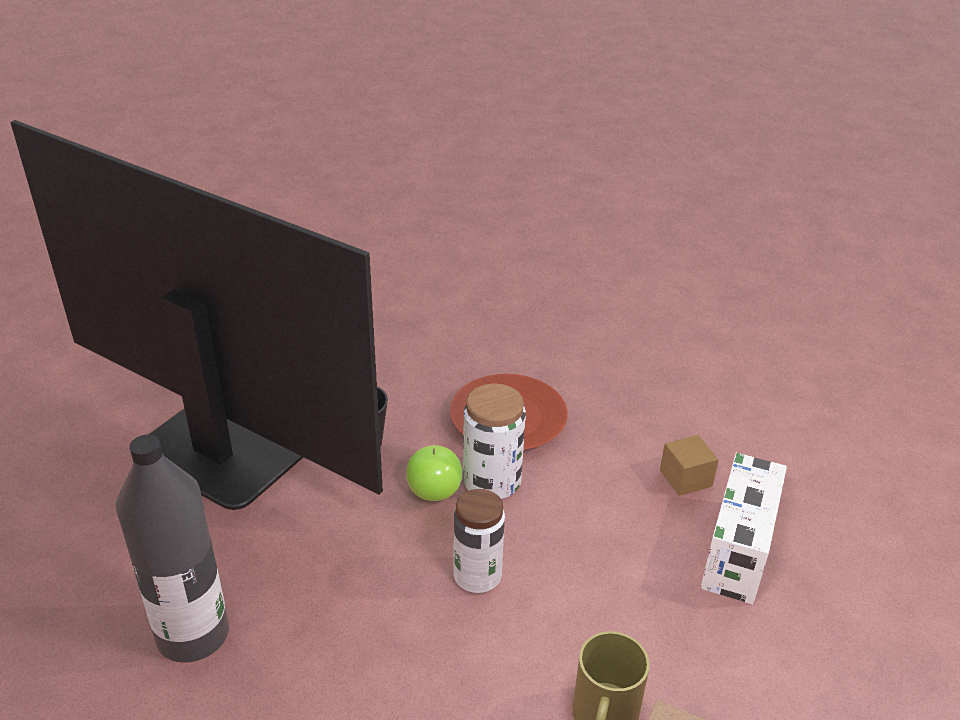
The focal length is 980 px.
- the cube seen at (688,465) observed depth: 1.4 meters
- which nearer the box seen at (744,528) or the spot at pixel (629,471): the box seen at (744,528)
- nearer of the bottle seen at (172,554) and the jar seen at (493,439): the bottle
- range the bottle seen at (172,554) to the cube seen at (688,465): 0.7 meters
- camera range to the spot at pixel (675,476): 1.4 meters
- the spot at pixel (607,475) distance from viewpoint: 1.4 meters
